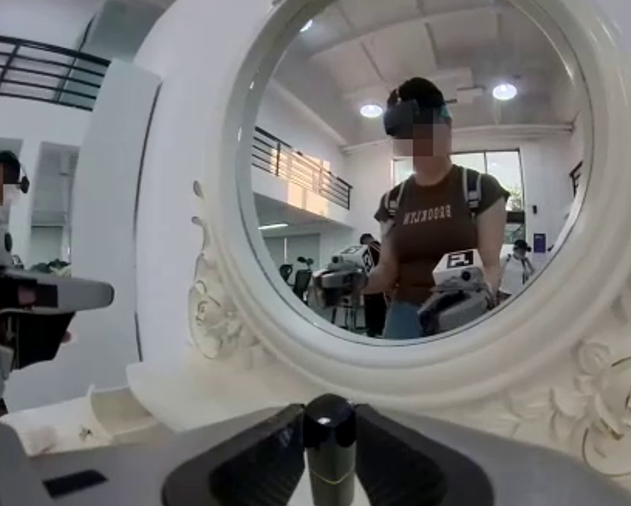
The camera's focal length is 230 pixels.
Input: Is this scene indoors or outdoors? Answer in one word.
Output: Indoors
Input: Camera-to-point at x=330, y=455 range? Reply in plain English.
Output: The image puts the point at x=330, y=455 at a depth of 0.084 m.
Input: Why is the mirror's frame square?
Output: It isn't square; the frame is round.
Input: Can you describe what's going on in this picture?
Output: A round mirror in an ornate white frame reflects a person wearing a dark headset and a brown T-shirt, with a gripper-like device at each hand. Around it is a bright, white room with a high ceiling, ceiling lights and an upper level with dark railings. Part of another person can be seen at the left edge, and dark gripper parts fill the bottom of the view.
